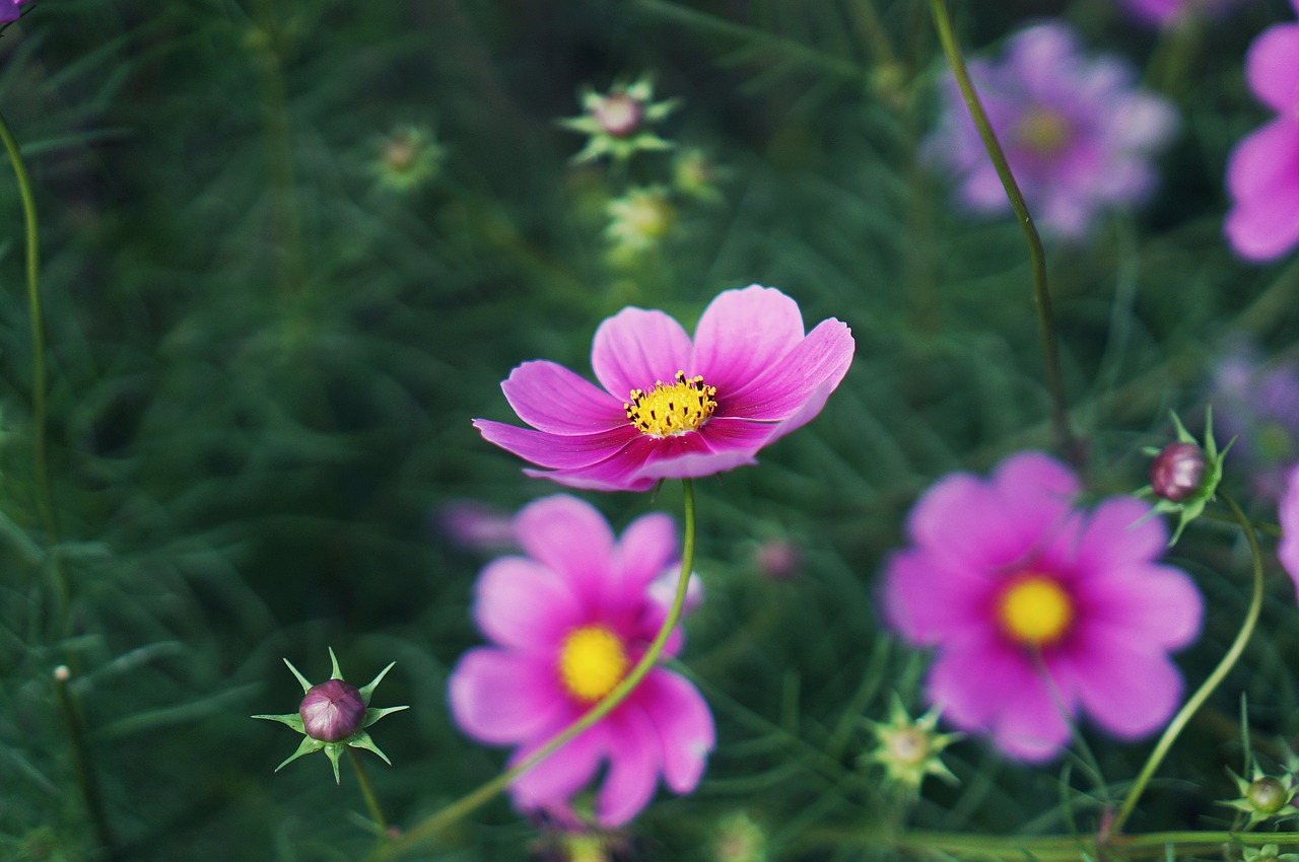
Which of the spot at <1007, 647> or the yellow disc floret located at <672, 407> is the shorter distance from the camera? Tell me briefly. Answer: It's the yellow disc floret located at <672, 407>.
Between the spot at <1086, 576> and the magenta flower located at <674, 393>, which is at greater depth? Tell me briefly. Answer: The spot at <1086, 576> is the farther one.
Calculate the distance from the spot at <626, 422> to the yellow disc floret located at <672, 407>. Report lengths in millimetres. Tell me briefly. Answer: My estimate is 11 millimetres.
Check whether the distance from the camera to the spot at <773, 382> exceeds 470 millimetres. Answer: No.
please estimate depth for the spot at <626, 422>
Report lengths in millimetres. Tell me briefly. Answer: Estimated at 263 millimetres.
